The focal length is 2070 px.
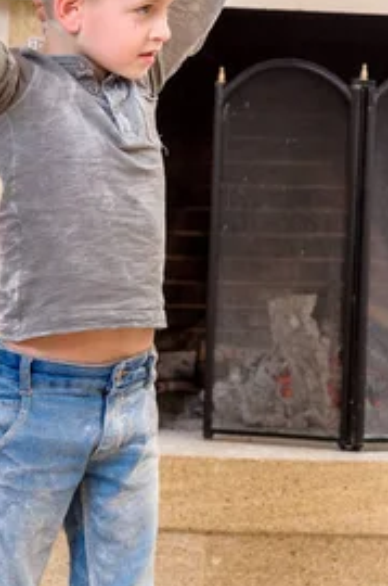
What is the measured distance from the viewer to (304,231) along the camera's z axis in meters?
3.33

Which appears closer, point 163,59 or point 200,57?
point 163,59

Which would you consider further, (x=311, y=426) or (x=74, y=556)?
(x=311, y=426)

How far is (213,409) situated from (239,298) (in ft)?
0.60

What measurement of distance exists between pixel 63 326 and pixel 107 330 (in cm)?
7

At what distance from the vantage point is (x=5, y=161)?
2.50 metres

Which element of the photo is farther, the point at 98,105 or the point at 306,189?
the point at 306,189

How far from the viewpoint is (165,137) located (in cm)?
375

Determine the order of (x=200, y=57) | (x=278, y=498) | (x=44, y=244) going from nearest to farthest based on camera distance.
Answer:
(x=44, y=244) → (x=278, y=498) → (x=200, y=57)

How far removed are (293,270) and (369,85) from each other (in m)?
0.32

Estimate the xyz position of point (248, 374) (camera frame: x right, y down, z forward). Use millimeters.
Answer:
(88, 131, 3354)

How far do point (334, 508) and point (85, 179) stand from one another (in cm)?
87

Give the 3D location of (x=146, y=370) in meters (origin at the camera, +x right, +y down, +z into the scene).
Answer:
(-0.06, 0.10, 2.57)

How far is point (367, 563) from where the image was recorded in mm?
3158

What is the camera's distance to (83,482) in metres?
2.57

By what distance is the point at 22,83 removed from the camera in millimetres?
2478

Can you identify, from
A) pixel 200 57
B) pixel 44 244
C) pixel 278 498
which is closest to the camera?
pixel 44 244

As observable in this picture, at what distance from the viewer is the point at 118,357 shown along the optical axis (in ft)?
8.28

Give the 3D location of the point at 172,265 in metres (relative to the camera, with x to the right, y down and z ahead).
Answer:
(-0.04, -0.05, 3.73)

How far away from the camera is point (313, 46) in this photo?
3.70 metres

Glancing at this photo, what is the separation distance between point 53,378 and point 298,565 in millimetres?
802

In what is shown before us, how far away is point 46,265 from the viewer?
248 cm

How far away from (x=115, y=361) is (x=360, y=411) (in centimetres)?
81
